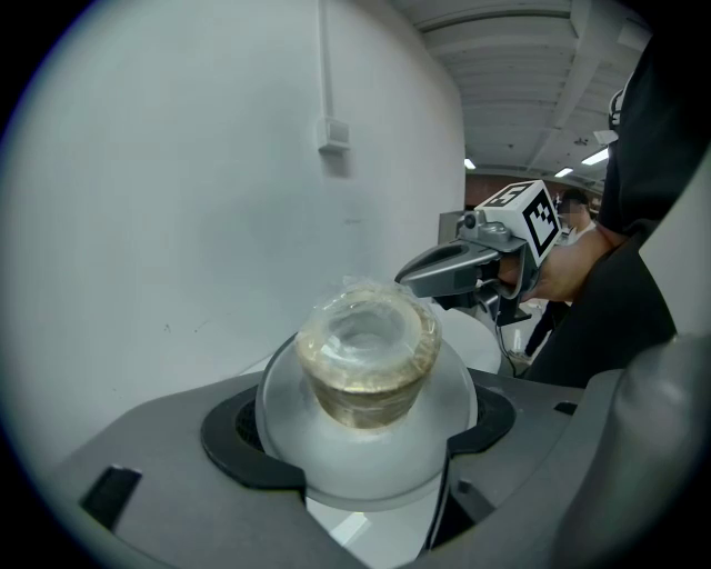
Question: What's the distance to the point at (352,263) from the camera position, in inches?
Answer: 24.4 inches

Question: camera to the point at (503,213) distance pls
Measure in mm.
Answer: 141 millimeters

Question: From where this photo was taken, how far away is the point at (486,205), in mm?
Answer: 171 millimeters

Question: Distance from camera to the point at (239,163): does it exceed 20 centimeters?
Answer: Yes

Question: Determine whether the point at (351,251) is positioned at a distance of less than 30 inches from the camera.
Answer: Yes

